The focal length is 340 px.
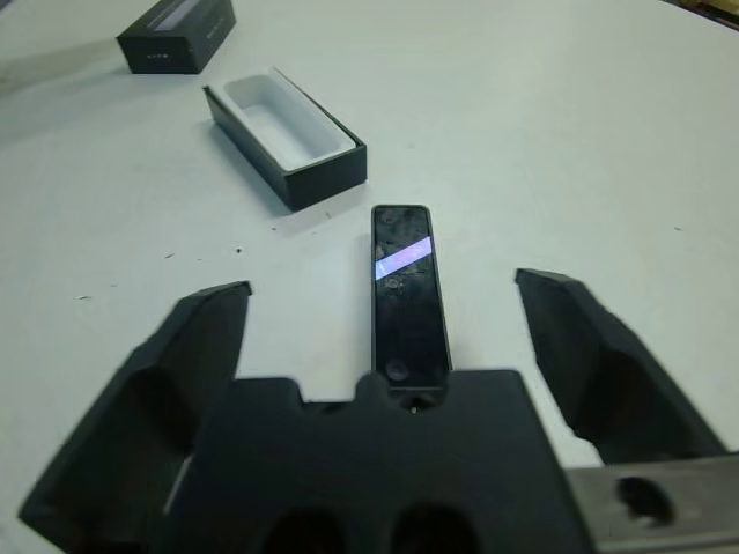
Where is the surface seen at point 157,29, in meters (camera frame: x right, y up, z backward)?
(-0.153, 0.178, -0.257)

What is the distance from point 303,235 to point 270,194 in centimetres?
3.6

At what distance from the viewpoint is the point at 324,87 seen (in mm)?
262

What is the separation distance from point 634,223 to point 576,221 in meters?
0.03

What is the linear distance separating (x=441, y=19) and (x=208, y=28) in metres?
0.21

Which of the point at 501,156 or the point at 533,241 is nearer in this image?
the point at 533,241

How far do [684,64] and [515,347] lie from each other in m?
0.35

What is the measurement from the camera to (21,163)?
20.2 cm

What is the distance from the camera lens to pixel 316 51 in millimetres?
298

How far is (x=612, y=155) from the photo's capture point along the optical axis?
209 millimetres

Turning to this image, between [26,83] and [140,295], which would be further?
[26,83]

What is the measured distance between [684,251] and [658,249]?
13 millimetres

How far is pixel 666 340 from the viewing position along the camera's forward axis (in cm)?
13.4

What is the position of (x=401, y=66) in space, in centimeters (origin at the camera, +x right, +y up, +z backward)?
(2.6, 16.8, -28.3)

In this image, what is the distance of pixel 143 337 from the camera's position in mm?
137

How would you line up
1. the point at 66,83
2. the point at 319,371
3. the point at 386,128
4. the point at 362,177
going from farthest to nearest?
1. the point at 66,83
2. the point at 386,128
3. the point at 362,177
4. the point at 319,371

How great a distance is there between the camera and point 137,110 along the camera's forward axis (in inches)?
9.36

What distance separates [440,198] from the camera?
0.19 metres

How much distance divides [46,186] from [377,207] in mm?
182

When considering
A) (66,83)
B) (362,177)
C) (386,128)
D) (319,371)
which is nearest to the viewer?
(319,371)

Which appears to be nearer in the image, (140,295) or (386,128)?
(140,295)

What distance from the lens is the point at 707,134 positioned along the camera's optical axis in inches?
8.85

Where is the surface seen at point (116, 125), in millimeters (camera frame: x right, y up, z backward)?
(-160, 96, -226)
